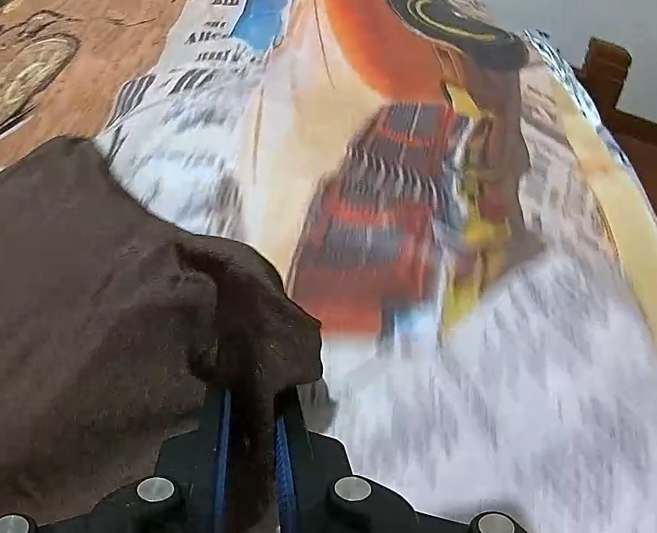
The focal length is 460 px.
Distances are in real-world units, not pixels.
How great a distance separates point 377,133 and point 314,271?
16.1 centimetres

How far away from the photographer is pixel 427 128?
11.89 inches

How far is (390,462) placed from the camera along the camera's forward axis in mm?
119

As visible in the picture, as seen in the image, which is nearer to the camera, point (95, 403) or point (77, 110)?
point (95, 403)

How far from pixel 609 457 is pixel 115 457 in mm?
142

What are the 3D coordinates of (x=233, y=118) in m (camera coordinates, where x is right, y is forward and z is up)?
(-0.044, 0.212, 0.071)

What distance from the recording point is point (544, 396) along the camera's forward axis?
0.415ft

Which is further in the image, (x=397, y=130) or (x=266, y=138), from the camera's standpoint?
(x=397, y=130)

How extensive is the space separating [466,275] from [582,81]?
0.617 meters

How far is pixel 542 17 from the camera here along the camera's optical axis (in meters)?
1.049

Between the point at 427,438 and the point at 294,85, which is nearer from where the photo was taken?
the point at 427,438

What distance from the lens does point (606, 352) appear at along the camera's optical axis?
131 millimetres

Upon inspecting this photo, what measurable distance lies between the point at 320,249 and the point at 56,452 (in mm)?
106

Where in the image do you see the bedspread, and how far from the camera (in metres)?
(523, 392), 0.128 metres

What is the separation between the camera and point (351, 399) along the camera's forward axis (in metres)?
0.129

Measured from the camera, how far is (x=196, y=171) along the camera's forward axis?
0.182 metres

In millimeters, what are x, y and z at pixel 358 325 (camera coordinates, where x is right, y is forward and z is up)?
(9, 142, -18)

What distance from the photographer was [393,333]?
141mm
